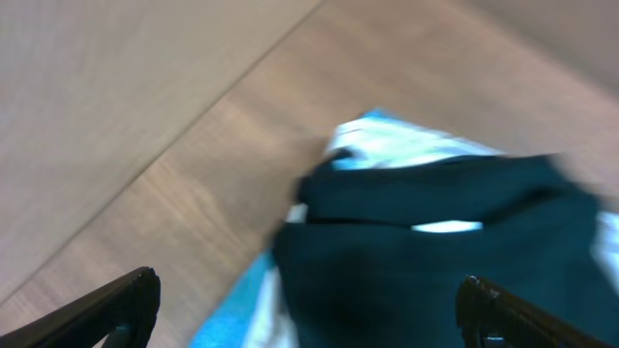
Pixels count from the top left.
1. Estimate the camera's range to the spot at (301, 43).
37.4 centimeters
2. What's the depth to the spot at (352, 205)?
18.4 centimeters
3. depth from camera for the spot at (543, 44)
36.2 centimeters
